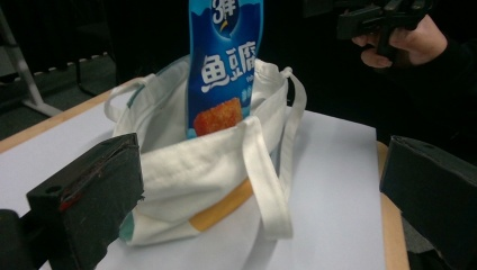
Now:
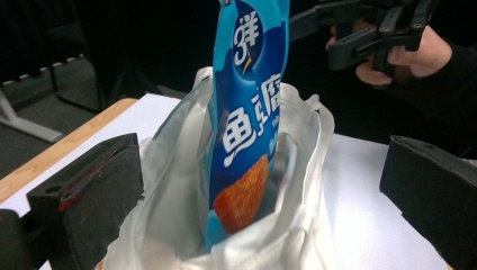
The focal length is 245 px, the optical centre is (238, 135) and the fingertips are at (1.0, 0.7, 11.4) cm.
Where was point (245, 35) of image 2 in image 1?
[225, 5]
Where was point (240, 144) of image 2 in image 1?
[215, 81]
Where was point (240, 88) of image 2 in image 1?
[217, 40]
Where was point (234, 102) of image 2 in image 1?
[211, 50]
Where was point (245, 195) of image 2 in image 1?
[219, 125]
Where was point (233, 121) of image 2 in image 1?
[211, 63]
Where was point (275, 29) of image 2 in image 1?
[249, 6]
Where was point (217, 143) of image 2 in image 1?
[196, 73]
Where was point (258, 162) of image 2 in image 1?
[230, 101]
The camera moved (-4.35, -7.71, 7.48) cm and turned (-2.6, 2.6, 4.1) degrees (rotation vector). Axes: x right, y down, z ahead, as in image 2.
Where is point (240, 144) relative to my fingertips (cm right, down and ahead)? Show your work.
Match in image 1: (215, 81)
Lens distortion: small
With the camera's turn undone = (215, 81) rotated by (2.6, -2.6, -4.1) degrees = (199, 71)
Shift in y = 71 - 144 = -73 px
Pixels from centre = 71 - 135 = -64 px
Depth = (focal length · move down - pixels from centre · move ahead) / shift = (245 · (-7.71) - (-64) · 7.48) / (-73) = (-1888.95 - (-478.72)) / (-73) = -1410.23 / (-73) = 19.3 cm
Right of the camera = (x - centre x) · depth / focal length = (240 - 238) · 19.3 / 245 = 0.2 cm
Down from the camera = (y - centre y) · depth / focal length = (144 - 135) · 19.3 / 245 = 0.7 cm
Offset = (right, down, depth) - fingertips = (0.2, 0.7, 19.3) - (1.0, 0.7, 11.4) = (-0.8, 0.0, 7.9) cm
Would the fingertips close on that exact spot? no
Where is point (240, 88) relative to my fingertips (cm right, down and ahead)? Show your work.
Match in image 1: (217, 40)
Lens distortion: small
With the camera's turn undone = (217, 40) rotated by (2.6, -2.6, -4.1) degrees = (198, 29)
Shift in y = 29 - 88 = -59 px
Pixels from centre = 29 - 135 = -106 px
Depth = (focal length · move down - pixels from centre · move ahead) / shift = (245 · (-7.71) - (-106) · 7.48) / (-59) = (-1888.95 - (-792.88)) / (-59) = -1096.07 / (-59) = 18.6 cm
Right of the camera = (x - centre x) · depth / focal length = (240 - 238) · 18.6 / 245 = 0.2 cm
Down from the camera = (y - centre y) · depth / focal length = (88 - 135) · 18.6 / 245 = -3.6 cm
Offset = (right, down, depth) - fingertips = (0.2, -3.6, 18.6) - (1.0, 0.7, 11.4) = (-0.8, -4.3, 7.2) cm
Would the fingertips close on that exact spot? no
